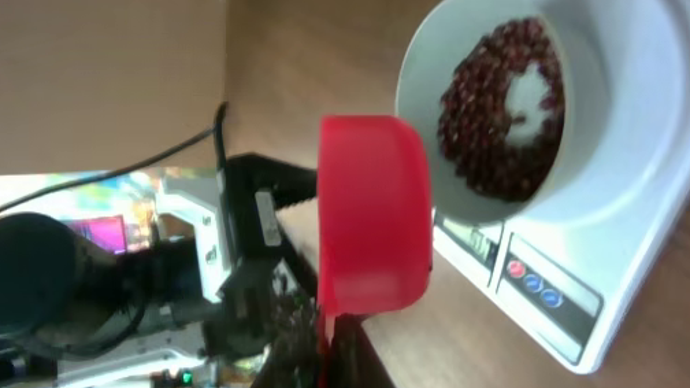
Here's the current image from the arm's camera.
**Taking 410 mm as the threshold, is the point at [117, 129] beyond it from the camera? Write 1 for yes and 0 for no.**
1

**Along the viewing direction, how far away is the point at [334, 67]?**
roughly 523 mm

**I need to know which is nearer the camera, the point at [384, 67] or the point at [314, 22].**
the point at [384, 67]

